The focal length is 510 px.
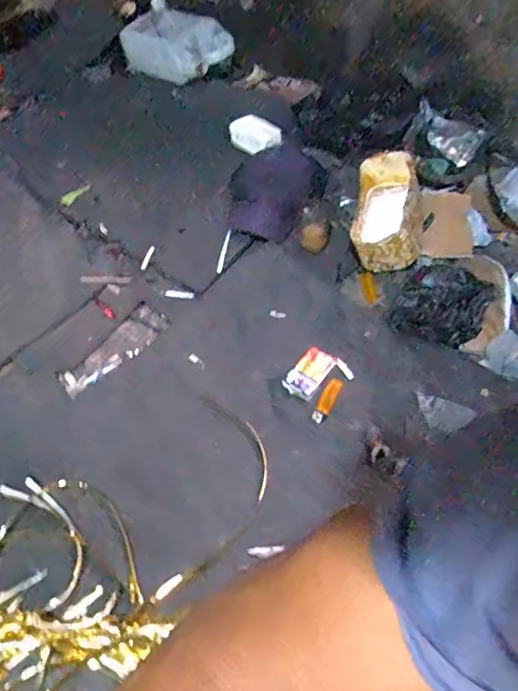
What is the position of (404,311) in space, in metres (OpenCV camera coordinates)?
(0.255, -0.060, 0.901)

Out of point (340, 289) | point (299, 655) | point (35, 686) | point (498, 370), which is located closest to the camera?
point (299, 655)

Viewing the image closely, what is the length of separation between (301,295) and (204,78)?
650mm

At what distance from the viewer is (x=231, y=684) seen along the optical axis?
23.1 centimetres

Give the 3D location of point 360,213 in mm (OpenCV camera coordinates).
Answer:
(189, -248, 960)

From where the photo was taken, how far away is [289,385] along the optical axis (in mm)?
853

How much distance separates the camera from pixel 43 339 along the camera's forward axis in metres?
0.923

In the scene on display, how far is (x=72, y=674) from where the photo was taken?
63.0cm

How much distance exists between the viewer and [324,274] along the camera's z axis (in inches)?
37.43

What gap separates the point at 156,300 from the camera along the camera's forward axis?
96.5 cm

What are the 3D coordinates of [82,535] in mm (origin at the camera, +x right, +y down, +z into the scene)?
(-247, 265, 713)

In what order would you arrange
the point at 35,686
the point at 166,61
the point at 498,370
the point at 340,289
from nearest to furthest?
the point at 35,686 → the point at 498,370 → the point at 340,289 → the point at 166,61

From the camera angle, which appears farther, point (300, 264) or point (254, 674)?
point (300, 264)

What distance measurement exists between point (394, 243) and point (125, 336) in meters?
0.505

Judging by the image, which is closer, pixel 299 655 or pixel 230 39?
pixel 299 655

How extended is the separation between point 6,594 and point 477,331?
2.608ft

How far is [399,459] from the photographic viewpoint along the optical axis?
754 millimetres

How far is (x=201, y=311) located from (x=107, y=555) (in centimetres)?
45.5

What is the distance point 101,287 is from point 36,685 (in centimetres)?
63.8

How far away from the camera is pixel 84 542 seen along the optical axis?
2.325 feet

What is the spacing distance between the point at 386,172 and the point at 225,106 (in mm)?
477

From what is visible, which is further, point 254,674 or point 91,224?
point 91,224

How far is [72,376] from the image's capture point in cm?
87.9
